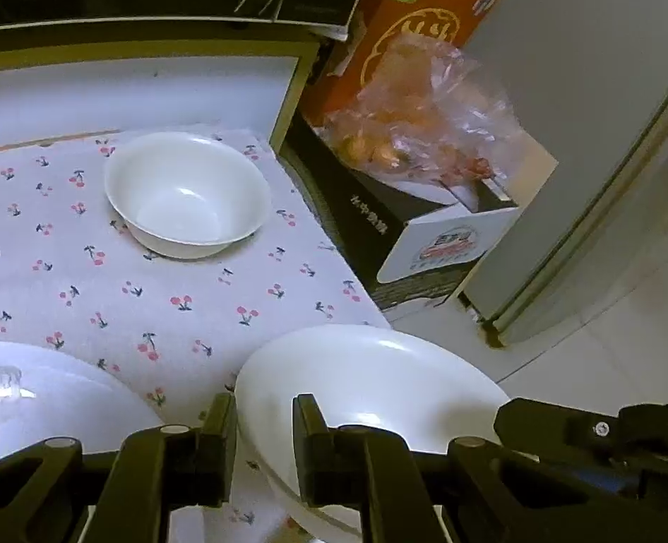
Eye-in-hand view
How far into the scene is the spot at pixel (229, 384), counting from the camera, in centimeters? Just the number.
30.2

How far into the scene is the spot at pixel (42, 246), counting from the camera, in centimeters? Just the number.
30.9

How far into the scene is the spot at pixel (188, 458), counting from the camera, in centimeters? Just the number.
9.6

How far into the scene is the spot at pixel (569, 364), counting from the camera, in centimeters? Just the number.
95.8

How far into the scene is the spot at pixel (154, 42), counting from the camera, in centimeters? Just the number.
38.4

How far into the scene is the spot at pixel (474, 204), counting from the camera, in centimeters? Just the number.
70.8

